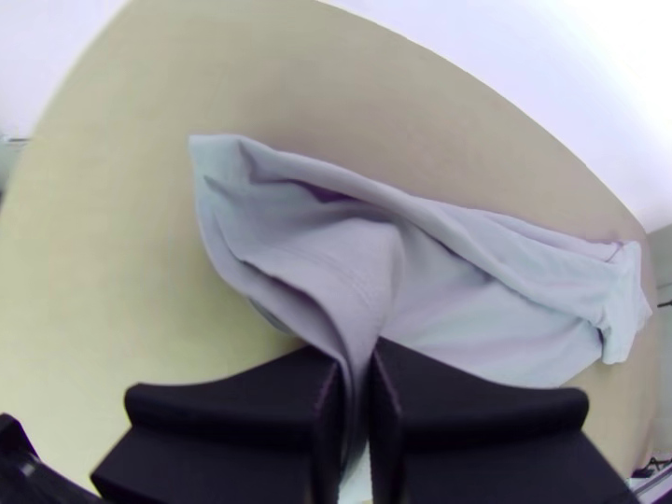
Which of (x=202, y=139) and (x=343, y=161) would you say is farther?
(x=343, y=161)

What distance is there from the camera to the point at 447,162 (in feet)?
0.826

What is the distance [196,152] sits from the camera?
16.2cm

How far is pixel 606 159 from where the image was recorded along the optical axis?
438 mm

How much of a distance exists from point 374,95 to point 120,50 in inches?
7.98

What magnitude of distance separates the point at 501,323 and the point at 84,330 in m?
0.268

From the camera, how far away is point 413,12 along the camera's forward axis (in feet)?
0.868

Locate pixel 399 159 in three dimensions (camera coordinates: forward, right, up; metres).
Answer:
(0.229, 0.046, 0.069)

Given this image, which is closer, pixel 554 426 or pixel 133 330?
pixel 554 426

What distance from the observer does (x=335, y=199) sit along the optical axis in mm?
181

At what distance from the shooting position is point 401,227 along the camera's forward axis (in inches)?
7.57

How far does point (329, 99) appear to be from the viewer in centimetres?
21.7

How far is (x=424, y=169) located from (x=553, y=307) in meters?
0.174

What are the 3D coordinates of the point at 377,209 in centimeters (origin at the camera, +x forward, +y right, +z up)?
(18.7, 2.4, 2.5)

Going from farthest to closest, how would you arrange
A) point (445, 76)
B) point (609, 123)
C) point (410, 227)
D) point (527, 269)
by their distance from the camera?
1. point (609, 123)
2. point (445, 76)
3. point (527, 269)
4. point (410, 227)

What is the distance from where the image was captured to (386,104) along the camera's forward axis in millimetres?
240

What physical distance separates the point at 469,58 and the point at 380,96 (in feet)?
0.587

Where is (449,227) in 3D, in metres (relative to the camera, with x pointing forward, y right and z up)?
(0.199, 0.073, 0.016)

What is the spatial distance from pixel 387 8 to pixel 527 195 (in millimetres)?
251

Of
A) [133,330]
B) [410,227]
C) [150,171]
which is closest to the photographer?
[133,330]

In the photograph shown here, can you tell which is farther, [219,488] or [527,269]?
[527,269]

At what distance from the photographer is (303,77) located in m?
0.212

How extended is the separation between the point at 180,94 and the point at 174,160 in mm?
49
